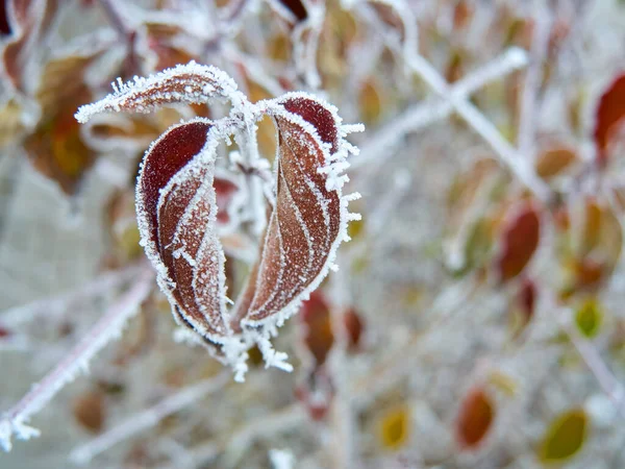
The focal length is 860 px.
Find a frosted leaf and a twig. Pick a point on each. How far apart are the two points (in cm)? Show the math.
Frosted leaf: pixel (300, 212), depth ~ 12.0 cm
Twig: pixel (435, 107), depth ~ 22.1 cm
Gap across the image ~ 4.5 cm
Depth gap = 22.1 - 12.0 = 10.1 cm
Total distance = sqrt(gap across the image**2 + depth gap**2) = sqrt(4.5**2 + 10.1**2) = 11.1 cm
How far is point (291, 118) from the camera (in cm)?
11.5
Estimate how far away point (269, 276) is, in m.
0.127
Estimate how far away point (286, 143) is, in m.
0.117
